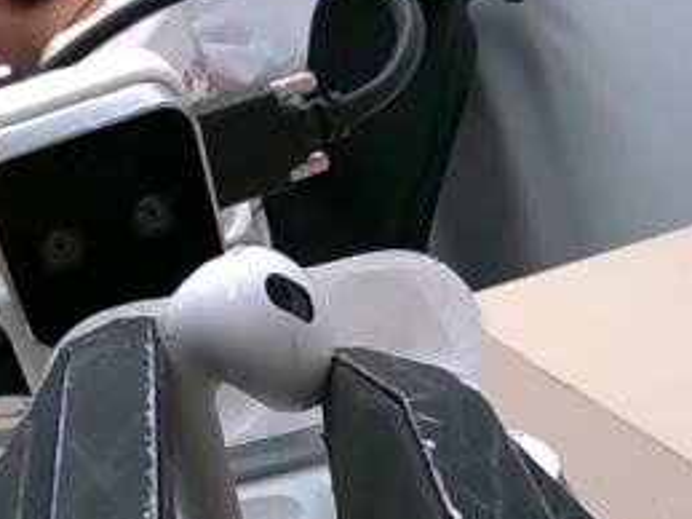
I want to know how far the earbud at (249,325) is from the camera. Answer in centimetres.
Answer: About 9.8 cm
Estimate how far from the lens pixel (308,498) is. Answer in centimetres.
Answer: About 13.3 cm
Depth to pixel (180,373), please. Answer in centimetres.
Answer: About 10.0 cm
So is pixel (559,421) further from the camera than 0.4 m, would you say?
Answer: Yes
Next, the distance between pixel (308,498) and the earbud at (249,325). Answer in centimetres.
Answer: About 4.2 cm
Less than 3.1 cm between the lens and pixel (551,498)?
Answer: No
